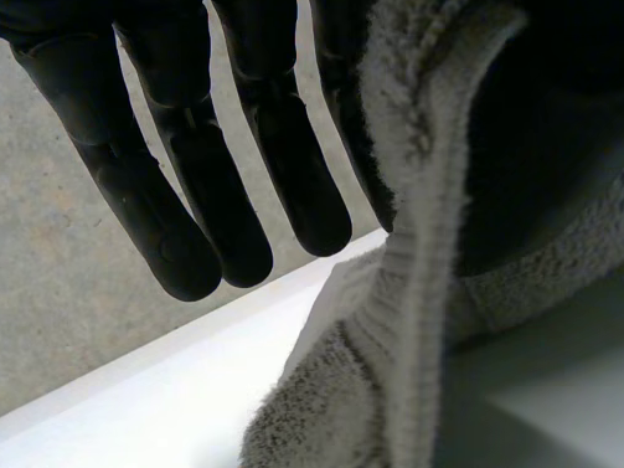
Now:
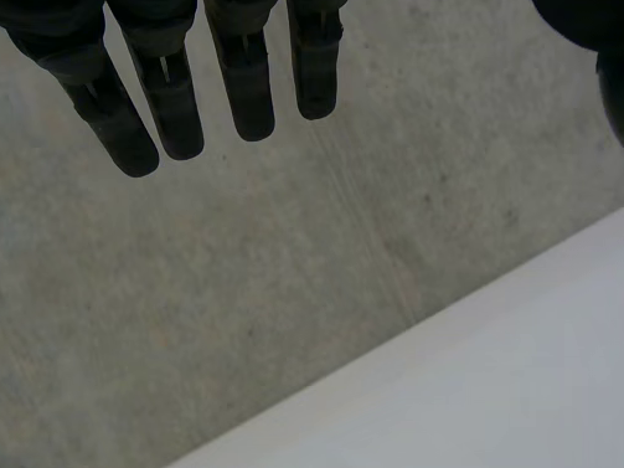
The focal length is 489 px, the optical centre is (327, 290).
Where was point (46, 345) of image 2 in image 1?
out of view
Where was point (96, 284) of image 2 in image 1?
out of view
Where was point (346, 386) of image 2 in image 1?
[250, 306]
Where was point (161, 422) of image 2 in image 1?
[51, 341]
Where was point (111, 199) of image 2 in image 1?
out of view
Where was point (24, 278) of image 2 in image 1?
out of view
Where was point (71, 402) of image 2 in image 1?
out of view
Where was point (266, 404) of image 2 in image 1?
[170, 326]
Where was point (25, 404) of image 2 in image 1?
out of view
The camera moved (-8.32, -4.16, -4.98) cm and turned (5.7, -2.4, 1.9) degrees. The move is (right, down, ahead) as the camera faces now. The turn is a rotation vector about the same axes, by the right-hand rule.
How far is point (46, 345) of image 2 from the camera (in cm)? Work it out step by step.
Same point in image 1: out of view, so can't triangulate
Depth ≈ 57.9 cm
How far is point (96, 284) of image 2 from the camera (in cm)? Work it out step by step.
Same point in image 1: out of view, so can't triangulate
Depth ≈ 59.1 cm
